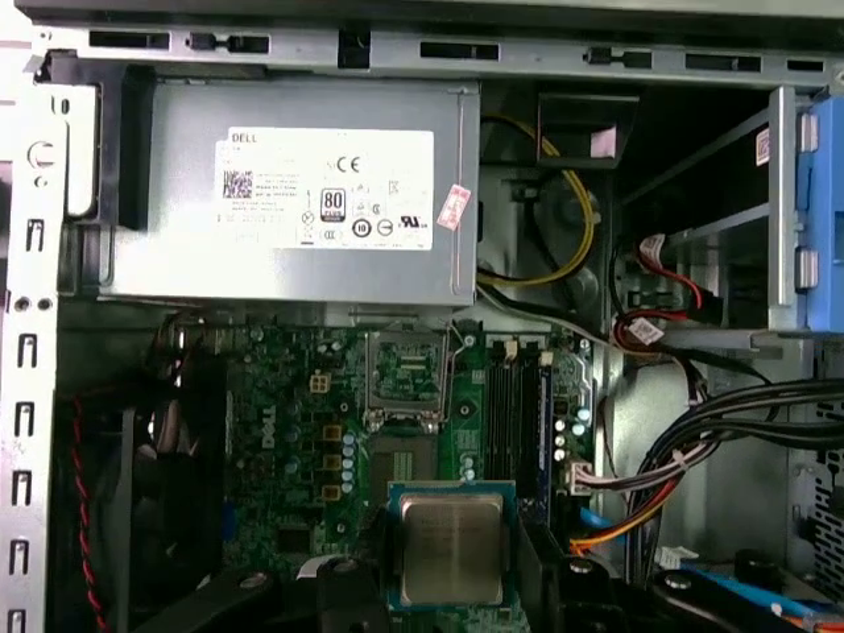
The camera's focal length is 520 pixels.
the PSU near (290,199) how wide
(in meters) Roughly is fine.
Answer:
~0.08 m
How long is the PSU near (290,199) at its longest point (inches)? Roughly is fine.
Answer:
~4 in
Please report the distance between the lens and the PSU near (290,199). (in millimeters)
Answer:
~184 mm
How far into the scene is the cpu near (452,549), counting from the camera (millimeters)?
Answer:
~149 mm
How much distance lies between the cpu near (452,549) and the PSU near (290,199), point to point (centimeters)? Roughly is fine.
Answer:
~13 cm
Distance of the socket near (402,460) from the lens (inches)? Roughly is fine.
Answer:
~13 in
